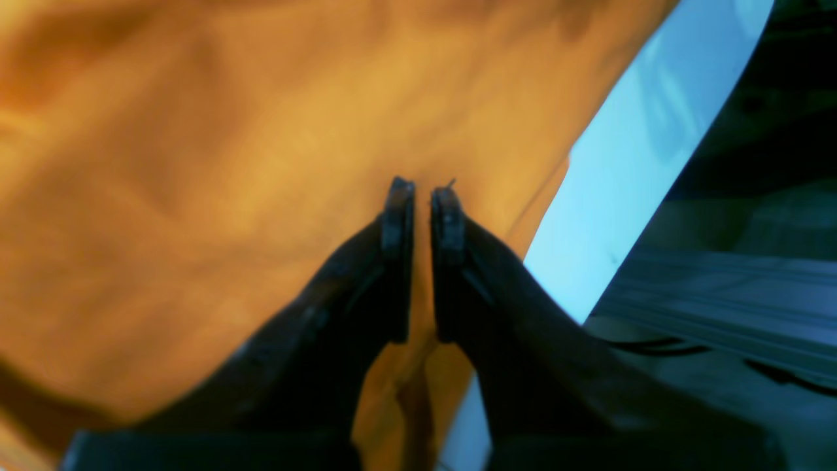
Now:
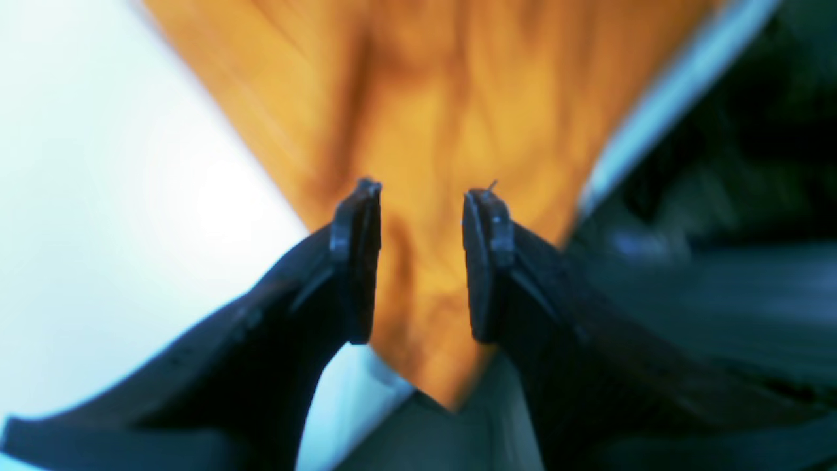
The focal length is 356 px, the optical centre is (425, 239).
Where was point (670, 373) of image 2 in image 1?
on the gripper
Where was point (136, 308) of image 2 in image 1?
out of view
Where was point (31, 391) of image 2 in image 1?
out of view
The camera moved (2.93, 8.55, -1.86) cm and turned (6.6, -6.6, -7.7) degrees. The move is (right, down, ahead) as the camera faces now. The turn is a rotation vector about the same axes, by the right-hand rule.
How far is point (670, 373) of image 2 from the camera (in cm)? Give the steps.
Match in image 1: it moves with the camera, so can't triangulate
Depth ≈ 5.2 cm
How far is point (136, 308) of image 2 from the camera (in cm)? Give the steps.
Match in image 1: out of view, so can't triangulate
Depth ≈ 14.2 cm
